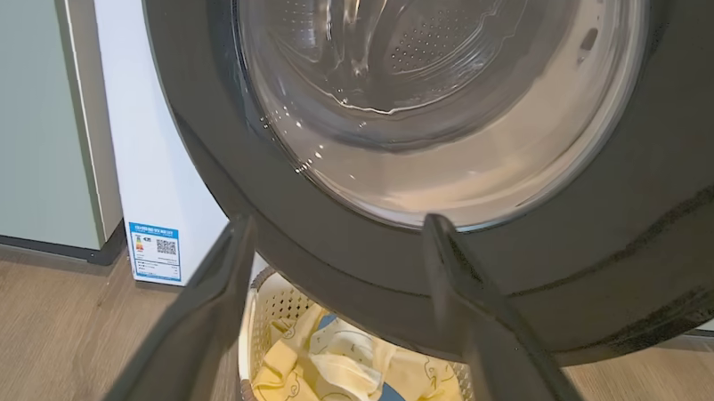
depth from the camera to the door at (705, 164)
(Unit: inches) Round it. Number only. 8
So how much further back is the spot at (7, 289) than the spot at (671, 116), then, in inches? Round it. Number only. 16
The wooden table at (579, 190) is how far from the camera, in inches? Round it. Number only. Not in the image
